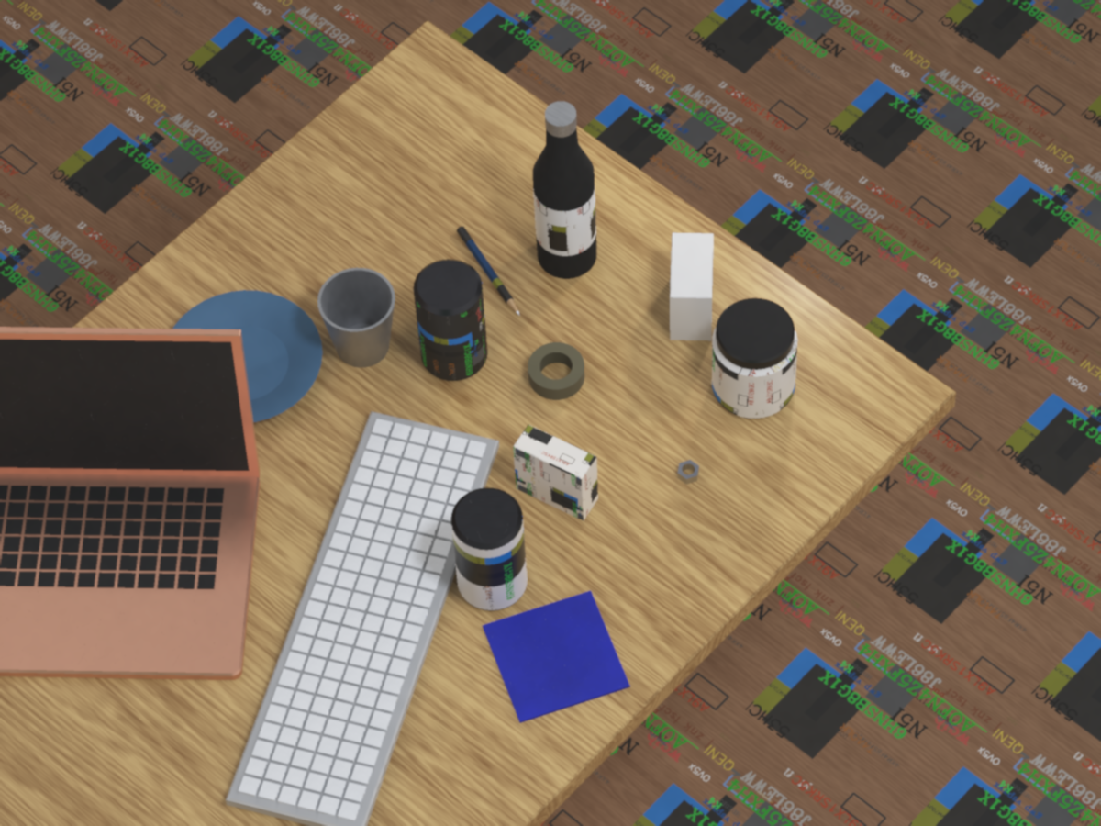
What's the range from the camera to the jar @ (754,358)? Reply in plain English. It's 3.3 m away.
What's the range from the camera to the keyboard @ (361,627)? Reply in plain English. It's 3.2 m away.
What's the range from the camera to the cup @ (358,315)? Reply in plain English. It's 3.4 m away.
